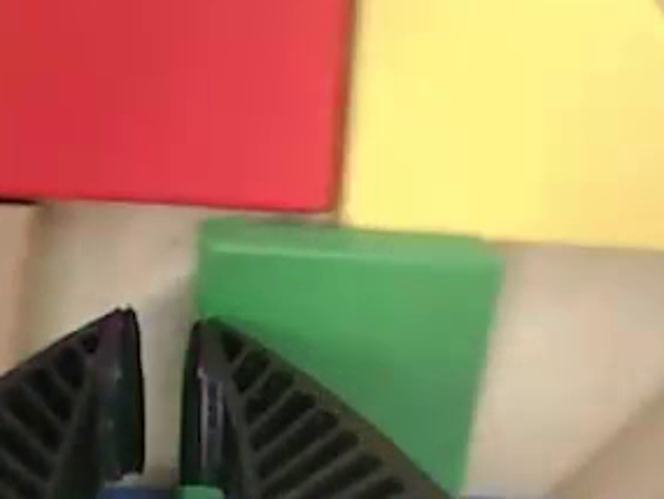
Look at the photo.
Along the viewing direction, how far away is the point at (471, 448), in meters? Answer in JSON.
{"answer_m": 0.148}
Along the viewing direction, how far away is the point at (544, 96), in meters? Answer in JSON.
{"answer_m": 0.134}
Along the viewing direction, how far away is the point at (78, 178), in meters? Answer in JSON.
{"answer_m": 0.122}
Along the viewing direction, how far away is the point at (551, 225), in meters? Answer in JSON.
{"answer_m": 0.137}
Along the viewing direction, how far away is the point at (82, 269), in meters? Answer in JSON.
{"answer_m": 0.132}
